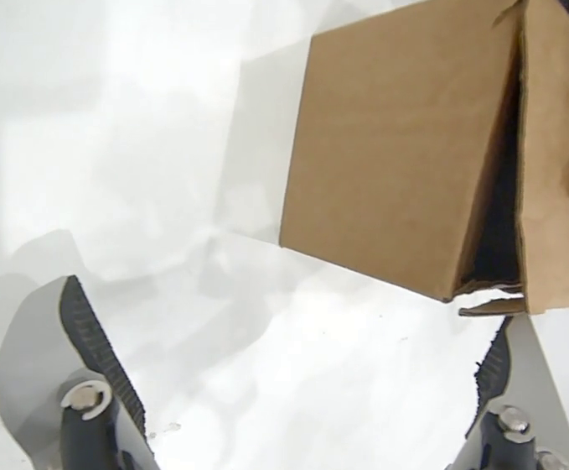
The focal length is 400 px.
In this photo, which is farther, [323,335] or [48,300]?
[323,335]

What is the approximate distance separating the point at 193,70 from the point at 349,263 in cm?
7.9

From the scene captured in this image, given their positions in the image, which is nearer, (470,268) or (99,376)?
(99,376)

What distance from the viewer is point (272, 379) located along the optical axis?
0.179m

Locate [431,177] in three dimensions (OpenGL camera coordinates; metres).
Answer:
(0.040, 0.016, -0.111)

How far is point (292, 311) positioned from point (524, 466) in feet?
0.383

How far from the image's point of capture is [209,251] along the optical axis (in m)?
0.150

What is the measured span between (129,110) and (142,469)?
100mm

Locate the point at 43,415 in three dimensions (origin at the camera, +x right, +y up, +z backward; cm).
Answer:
(-5.2, -3.8, -8.2)

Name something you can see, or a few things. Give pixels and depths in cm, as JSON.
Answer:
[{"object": "carton", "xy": [398, 154], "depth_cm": 12.1}]

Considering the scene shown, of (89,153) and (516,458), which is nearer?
(516,458)

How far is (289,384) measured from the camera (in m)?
0.185

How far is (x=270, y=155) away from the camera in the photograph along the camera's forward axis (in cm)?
15.7

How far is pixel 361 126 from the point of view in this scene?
133 mm

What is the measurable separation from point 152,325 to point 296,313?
0.065 m

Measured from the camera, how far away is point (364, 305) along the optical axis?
204 millimetres

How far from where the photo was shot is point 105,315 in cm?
13.2

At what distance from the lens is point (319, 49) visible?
0.154 meters
